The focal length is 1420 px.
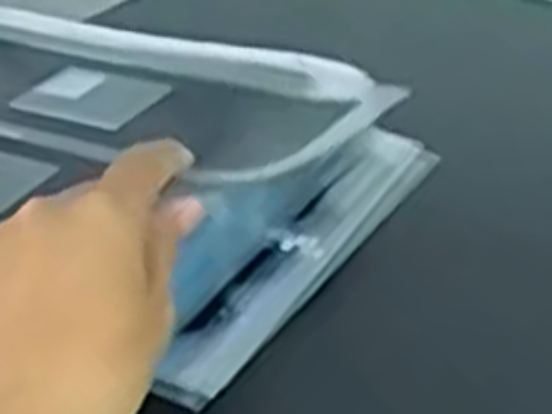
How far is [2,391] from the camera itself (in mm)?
444

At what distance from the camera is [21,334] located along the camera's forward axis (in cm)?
45.5

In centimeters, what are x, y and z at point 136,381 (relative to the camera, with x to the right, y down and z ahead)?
(-4.6, 5.7, 46.7)

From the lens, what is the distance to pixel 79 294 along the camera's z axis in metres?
0.457

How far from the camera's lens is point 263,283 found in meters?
0.593

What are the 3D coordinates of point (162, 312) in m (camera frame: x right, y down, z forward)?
(-0.038, 0.035, 0.476)

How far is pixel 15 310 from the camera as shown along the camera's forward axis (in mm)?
462

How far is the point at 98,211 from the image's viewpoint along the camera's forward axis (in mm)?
476

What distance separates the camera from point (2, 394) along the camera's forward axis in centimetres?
44.2

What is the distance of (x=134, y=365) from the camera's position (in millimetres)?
465

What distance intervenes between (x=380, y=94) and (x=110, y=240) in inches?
9.04

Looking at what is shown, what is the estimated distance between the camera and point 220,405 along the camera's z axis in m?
0.540

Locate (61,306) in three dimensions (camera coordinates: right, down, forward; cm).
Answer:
(-6.8, 3.2, 45.5)
